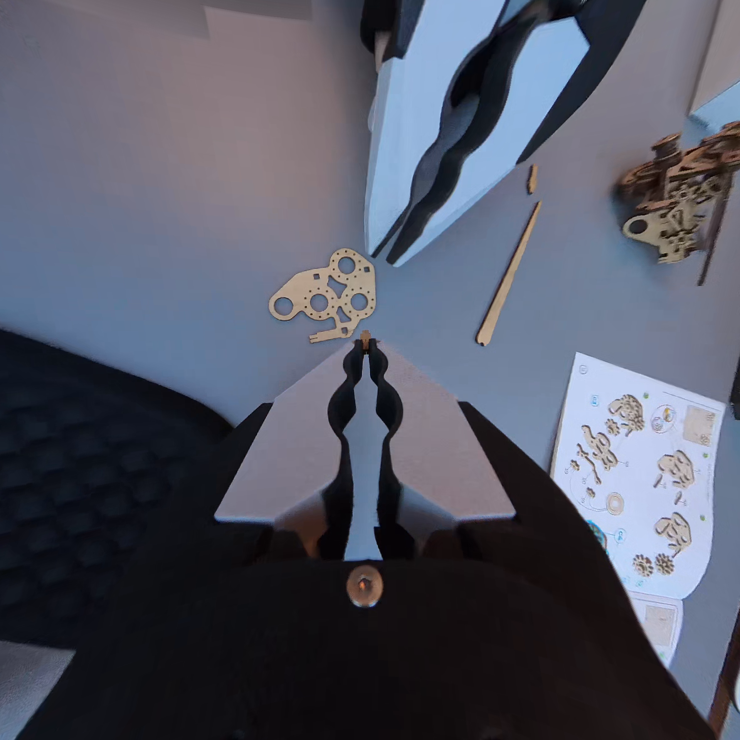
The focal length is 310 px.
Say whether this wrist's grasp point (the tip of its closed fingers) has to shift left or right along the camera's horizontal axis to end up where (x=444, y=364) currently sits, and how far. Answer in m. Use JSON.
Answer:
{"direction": "right", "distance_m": 0.049}

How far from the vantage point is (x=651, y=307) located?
0.227 meters

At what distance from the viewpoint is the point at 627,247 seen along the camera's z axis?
22.3cm

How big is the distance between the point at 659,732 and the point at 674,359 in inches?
10.95

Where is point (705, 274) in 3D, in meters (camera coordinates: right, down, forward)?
(0.216, -0.062, 0.200)

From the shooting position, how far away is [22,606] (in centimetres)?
13.8

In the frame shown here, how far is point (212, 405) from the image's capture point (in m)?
0.170

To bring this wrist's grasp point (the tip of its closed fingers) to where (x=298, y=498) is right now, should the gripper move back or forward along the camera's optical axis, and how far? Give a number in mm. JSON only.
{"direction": "back", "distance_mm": 85}

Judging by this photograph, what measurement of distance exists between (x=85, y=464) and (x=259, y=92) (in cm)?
21.2

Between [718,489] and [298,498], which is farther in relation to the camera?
[718,489]

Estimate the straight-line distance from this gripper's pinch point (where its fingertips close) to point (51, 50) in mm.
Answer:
213

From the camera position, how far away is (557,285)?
212mm

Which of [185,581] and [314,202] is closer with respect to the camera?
[185,581]

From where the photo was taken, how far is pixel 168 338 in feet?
0.543

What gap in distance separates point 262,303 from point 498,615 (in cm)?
16.8

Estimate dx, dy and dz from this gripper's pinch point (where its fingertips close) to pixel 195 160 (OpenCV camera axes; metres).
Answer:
(-0.092, -0.100, 0.014)

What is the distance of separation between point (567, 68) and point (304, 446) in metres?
0.163

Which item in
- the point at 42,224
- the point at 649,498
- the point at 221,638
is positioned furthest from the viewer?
the point at 649,498

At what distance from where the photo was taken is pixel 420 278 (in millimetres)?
193

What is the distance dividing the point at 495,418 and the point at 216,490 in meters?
0.178

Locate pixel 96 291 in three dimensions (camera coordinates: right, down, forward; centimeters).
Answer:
(-14.0, -4.0, 15.9)

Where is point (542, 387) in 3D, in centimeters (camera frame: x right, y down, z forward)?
(11.7, 1.2, 21.1)

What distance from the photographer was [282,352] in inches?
6.97

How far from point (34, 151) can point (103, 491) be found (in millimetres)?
170

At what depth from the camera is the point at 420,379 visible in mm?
106

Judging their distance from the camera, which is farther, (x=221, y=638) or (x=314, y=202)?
(x=314, y=202)

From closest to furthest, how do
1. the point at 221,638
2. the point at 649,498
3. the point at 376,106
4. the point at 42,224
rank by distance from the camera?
the point at 221,638, the point at 376,106, the point at 42,224, the point at 649,498
